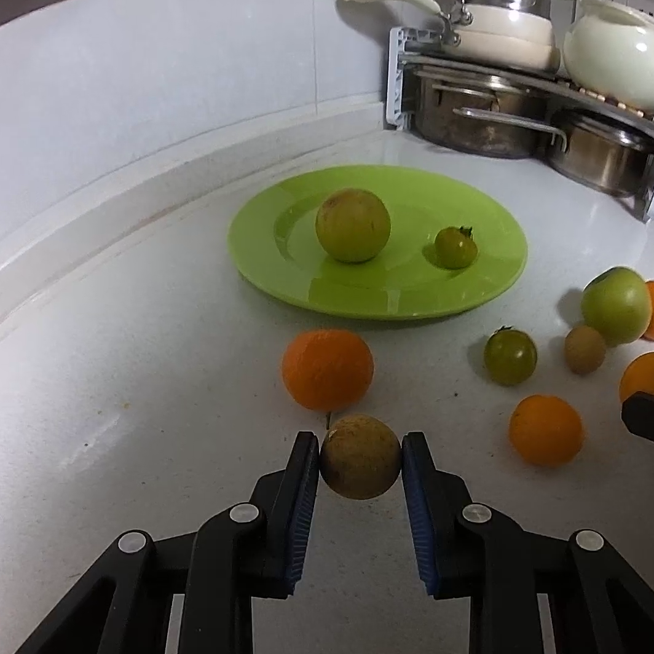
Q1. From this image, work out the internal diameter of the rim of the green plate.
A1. 0.196 m.

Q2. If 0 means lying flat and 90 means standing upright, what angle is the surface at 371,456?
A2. 16°.

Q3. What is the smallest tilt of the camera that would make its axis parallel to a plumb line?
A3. 46°.

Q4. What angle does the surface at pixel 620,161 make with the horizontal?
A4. 84°.

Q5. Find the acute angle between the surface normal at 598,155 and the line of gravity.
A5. 86°.

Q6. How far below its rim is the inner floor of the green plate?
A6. 0.015 m.

